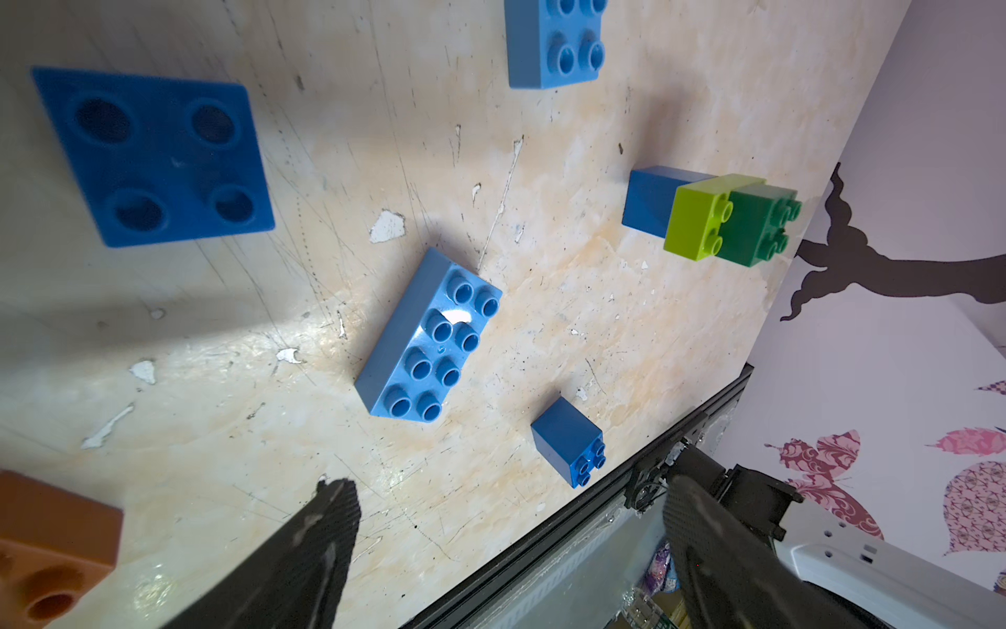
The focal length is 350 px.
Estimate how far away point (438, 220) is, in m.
0.14
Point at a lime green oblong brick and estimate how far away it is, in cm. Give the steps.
Location: (703, 206)
Opposite edges: (677, 189), (725, 221)
Size in the image = √((725 - 677)² + (221 - 189)²) = 58 px
True size ≈ 2.7 cm
Distance from the camera = focal length × true size / size in the image = 350 × 2.7 / 58 = 16.3 cm
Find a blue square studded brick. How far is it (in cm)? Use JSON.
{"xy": [159, 140], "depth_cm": 7.2}
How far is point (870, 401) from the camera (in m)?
0.57
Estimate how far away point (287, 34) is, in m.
0.09
